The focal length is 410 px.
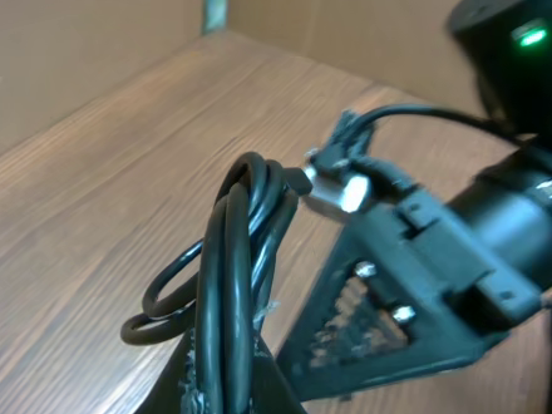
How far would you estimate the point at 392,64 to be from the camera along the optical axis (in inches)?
32.05

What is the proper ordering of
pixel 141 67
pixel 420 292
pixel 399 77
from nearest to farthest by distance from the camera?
1. pixel 420 292
2. pixel 141 67
3. pixel 399 77

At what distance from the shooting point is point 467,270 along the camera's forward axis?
0.16 metres

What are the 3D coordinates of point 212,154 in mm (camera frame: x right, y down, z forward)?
(-100, -82, 632)

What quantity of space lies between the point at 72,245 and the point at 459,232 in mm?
454

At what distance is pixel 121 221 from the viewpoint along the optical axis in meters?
0.52

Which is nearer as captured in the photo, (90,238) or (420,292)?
(420,292)

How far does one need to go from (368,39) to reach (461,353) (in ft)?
2.53

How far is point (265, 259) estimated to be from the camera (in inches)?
3.97

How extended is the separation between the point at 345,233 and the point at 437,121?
0.69 m

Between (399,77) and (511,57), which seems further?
(399,77)

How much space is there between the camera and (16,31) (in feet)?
1.68

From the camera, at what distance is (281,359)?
0.17 metres

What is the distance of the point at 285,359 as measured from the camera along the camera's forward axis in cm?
17.2

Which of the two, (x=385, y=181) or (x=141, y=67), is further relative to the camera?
(x=141, y=67)

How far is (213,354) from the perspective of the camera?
73 mm

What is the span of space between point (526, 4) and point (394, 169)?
0.284 feet

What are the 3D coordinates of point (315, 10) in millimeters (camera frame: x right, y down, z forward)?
(77, -392, 820)

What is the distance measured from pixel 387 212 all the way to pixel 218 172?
46.2cm

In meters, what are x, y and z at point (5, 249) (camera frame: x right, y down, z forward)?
(-0.329, 0.052, 0.463)

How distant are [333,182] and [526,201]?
8.8 cm

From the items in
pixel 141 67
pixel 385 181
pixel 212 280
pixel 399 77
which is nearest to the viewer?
pixel 212 280

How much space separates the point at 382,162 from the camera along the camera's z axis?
0.22 metres
